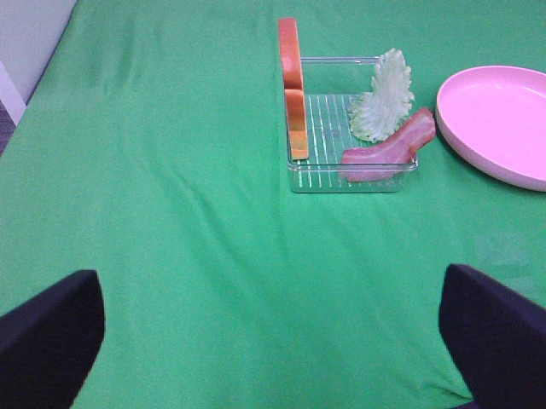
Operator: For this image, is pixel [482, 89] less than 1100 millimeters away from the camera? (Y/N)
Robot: Y.
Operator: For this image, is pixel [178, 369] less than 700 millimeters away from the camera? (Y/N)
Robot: Y.
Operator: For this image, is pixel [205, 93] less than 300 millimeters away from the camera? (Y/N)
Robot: N.
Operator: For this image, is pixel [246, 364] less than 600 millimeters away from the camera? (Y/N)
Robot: Y.
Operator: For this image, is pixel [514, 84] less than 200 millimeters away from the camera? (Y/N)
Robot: N.
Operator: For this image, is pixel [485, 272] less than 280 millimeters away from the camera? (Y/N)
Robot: N.
